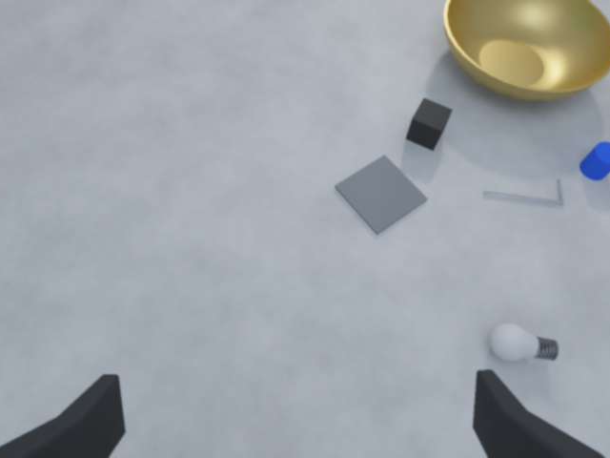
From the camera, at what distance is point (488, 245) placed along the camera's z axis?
1.319ft

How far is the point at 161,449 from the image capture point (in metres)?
0.327

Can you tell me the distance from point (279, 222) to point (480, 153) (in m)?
0.217

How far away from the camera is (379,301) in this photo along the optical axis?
1.239 feet

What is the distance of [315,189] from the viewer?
428 millimetres

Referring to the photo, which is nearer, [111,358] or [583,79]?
[111,358]

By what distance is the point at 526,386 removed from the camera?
0.346 meters

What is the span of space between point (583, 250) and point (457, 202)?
12.2 centimetres

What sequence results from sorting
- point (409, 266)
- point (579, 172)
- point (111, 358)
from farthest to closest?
point (579, 172) > point (409, 266) > point (111, 358)

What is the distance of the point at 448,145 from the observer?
0.454m

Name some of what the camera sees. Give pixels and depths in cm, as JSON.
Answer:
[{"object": "bowl", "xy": [531, 46], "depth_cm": 51.7}, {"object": "cube", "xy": [428, 124], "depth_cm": 42.6}, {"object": "bulb", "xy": [521, 344], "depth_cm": 33.3}, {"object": "tile", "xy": [380, 194], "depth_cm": 42.2}, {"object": "cylinder", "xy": [600, 160], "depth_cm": 41.4}, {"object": "hex key", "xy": [532, 197], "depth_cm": 42.2}]

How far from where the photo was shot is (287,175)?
1.428 feet

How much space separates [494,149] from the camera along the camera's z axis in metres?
0.452

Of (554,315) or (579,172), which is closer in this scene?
(554,315)

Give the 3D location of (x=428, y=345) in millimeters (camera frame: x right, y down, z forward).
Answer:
(100, 94, 361)

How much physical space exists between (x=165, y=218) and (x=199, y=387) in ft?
0.495

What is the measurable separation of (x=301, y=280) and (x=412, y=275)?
9.6 cm

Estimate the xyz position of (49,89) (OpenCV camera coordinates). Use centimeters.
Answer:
(-26.0, -14.2, 48.0)
